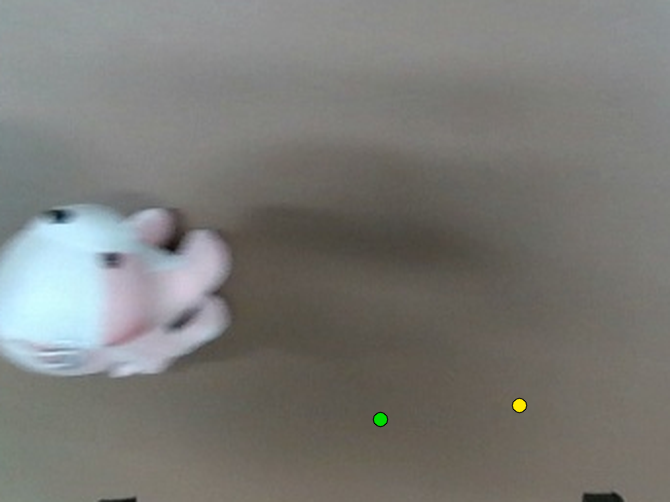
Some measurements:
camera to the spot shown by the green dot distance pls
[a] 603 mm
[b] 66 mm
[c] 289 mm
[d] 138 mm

a

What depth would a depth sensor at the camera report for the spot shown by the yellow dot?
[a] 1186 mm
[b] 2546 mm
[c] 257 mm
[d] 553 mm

d

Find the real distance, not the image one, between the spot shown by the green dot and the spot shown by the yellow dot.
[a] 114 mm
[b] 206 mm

a

